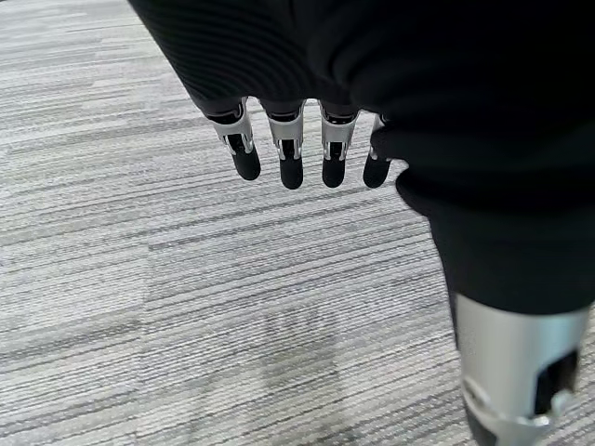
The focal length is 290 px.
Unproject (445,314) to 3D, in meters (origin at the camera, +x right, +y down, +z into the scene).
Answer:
(0.146, 0.077, 0.299)

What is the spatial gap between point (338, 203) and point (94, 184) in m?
0.349

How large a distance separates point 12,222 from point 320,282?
400 millimetres

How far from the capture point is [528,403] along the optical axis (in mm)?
75

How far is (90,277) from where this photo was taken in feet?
1.048

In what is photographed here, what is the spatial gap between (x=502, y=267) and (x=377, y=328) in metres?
0.243

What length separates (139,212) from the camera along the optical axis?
0.382 m

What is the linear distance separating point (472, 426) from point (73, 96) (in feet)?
2.554

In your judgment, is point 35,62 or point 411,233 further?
point 35,62

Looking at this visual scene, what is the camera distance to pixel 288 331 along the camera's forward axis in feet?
0.937

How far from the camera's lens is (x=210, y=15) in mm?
66

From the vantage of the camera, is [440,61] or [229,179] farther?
[229,179]

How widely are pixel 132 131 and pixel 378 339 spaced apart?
51.2cm

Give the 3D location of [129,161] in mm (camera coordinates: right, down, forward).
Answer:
(-269, -122, 448)

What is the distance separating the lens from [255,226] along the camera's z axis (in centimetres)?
37.2

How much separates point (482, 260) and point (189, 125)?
0.553 metres

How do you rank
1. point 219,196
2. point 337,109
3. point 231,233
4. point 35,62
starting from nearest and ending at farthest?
point 337,109 → point 231,233 → point 219,196 → point 35,62

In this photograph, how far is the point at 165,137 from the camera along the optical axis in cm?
49.1

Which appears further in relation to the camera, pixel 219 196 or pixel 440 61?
pixel 219 196

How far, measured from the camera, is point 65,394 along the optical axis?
24.8 cm

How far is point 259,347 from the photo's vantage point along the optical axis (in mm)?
275

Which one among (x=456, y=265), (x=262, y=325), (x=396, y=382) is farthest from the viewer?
(x=262, y=325)

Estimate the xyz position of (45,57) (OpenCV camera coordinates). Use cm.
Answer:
(-62.3, -44.1, 68.5)
